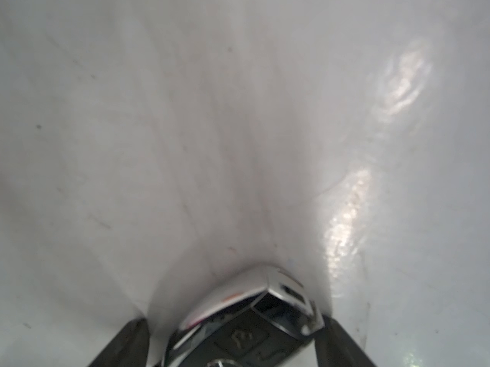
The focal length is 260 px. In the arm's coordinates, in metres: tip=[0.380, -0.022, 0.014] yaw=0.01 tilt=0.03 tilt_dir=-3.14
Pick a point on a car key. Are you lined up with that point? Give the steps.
Car key: pixel (241, 337)
Spot straight below the gripper: (236, 331)
Error right in the image ≈ 0.002 m
Error up in the image ≈ 0.019 m, ignoring height (the point only appears below the landing spot because of the viewpoint)
Image right, in the arm's axes = (cos(yaw), sin(yaw)) = (cos(0.01), sin(0.01)) = (1.000, 0.010)
Image up, in the arm's axes = (-sin(yaw), cos(yaw)) = (-0.010, 1.000)
Move = error right × image right + error up × image up = 0.002 × (1.000, 0.010) + 0.019 × (-0.010, 1.000) = (0.002, 0.019) m
Goal = tip + move = (0.380, -0.022) + (0.002, 0.019) = (0.382, -0.003) m
Distance to move = √(0.002² + 0.019²) = 0.019 m
Lined up (within 0.02 m)? 0.019 < 0.02, so yes
